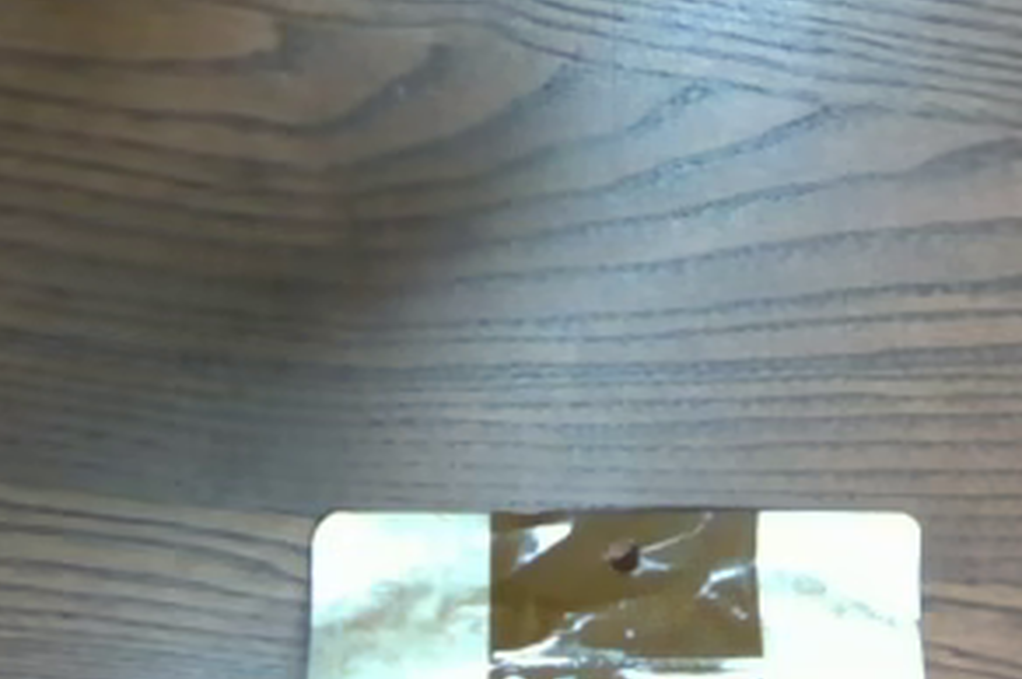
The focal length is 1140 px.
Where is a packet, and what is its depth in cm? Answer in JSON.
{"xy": [568, 656], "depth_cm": 28.1}
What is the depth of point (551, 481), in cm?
28.7
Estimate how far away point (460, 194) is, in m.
0.27
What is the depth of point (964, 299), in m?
0.29
